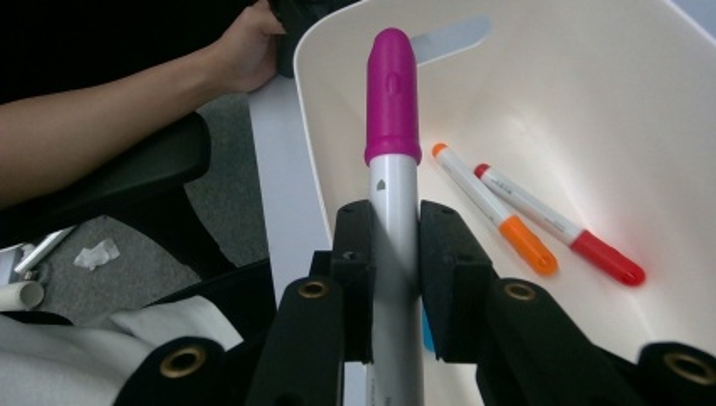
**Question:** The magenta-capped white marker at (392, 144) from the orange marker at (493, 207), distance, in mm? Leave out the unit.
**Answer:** 192

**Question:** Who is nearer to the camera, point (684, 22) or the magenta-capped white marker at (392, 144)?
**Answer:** magenta-capped white marker at (392, 144)

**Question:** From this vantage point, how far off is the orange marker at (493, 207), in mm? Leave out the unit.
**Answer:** 278

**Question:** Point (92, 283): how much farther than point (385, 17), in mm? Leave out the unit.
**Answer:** 932

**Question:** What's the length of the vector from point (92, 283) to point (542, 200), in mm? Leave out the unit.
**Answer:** 1346

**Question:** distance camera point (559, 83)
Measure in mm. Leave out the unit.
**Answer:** 269

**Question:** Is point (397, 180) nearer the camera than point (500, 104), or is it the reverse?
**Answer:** point (397, 180)

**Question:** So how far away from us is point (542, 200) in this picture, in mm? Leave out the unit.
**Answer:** 284

